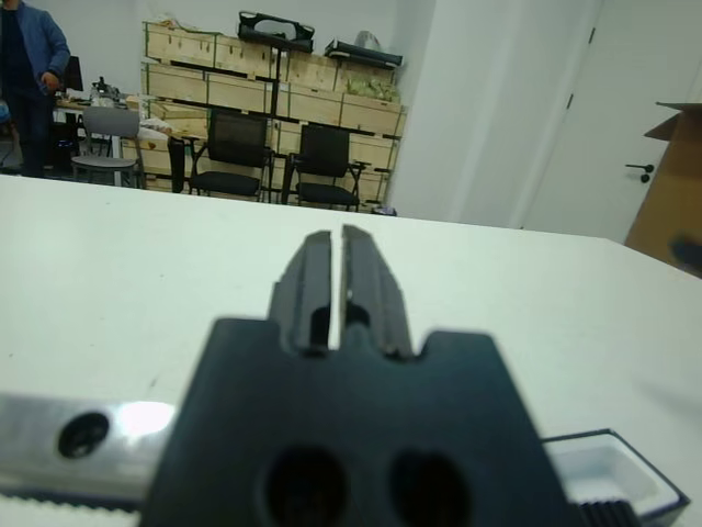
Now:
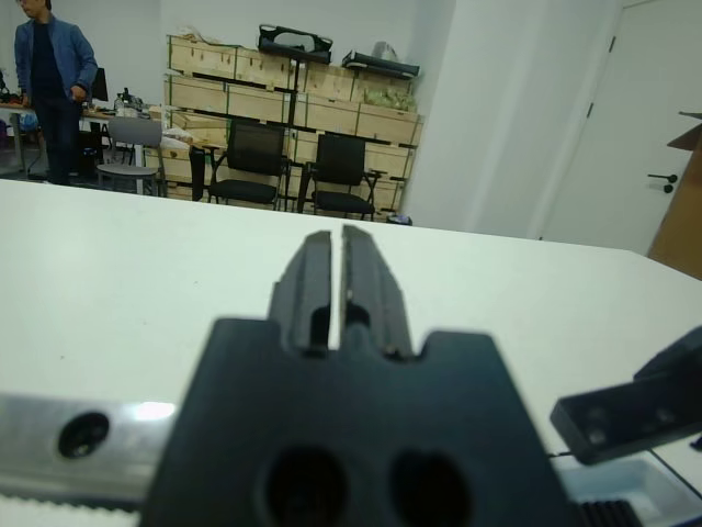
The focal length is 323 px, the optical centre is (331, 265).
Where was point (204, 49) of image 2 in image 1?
[182, 37]
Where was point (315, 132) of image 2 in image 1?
[298, 122]
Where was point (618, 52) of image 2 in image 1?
[597, 44]
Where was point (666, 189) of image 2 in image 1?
[643, 178]
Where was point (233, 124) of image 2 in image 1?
[213, 114]
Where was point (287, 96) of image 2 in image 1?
[269, 85]
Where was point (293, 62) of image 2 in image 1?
[274, 50]
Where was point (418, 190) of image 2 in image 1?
[402, 181]
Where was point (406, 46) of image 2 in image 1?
[389, 37]
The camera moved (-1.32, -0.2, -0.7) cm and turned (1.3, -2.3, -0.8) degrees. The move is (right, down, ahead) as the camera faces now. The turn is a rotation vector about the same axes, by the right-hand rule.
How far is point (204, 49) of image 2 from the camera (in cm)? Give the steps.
Same point in image 1: (182, 37)
Lens distortion: small
Without the rotation = (182, 37) rotated by (-1.3, 2.3, 0.8) degrees = (203, 50)
Shift in x = 203 − 204 = -1 px, too small to triangulate
Depth ≈ 241.5 cm
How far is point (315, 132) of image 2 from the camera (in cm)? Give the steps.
Same point in image 1: (298, 122)
Lens distortion: small
Without the rotation = (298, 122) rotated by (-1.3, 2.3, 0.8) degrees = (313, 131)
Shift in x = 313 − 315 = -2 px, too small to triangulate
Depth ≈ 248.9 cm
